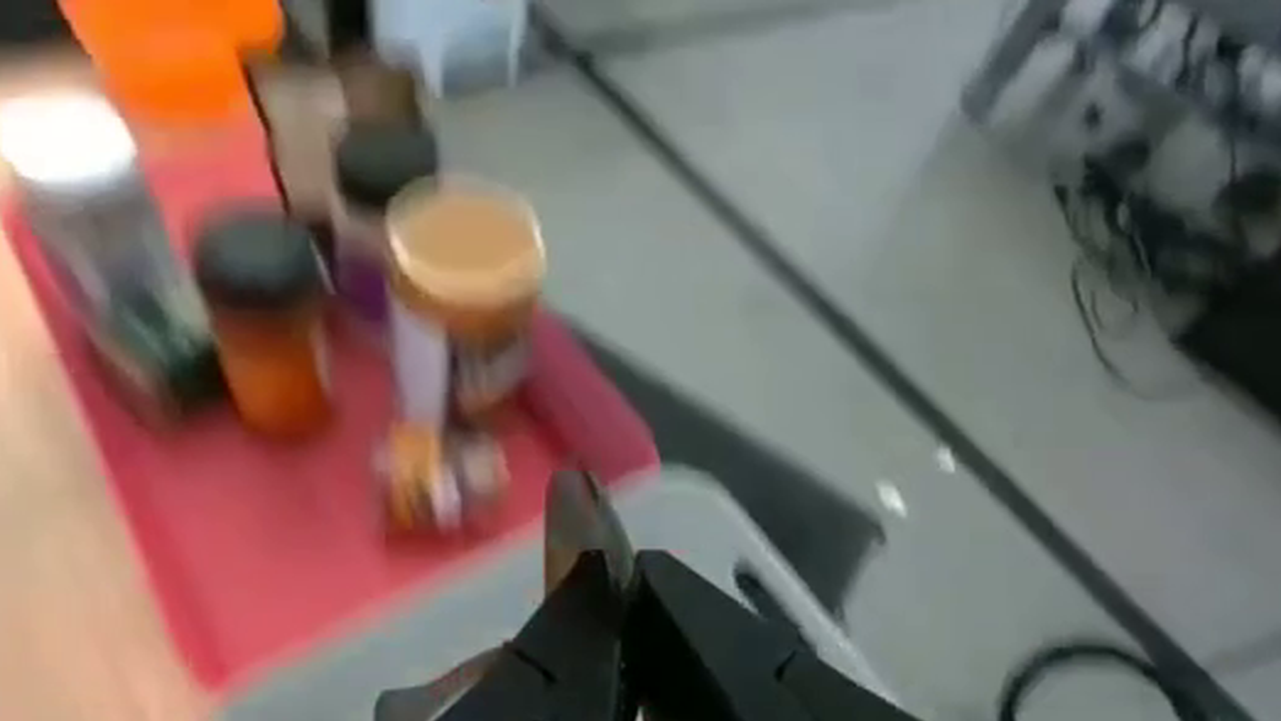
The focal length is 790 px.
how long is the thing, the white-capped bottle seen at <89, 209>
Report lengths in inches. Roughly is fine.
5 inches or so.
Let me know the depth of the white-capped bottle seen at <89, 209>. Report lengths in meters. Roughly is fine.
Looks like 0.30 meters.
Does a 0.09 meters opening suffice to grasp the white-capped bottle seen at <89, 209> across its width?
yes
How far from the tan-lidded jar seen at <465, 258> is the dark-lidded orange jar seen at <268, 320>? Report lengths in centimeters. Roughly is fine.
Looks like 8 centimeters.
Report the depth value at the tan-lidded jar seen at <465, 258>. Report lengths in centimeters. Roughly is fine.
It's roughly 29 centimeters from the lens.
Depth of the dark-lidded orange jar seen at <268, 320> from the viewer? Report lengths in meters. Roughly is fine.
That's 0.30 meters.
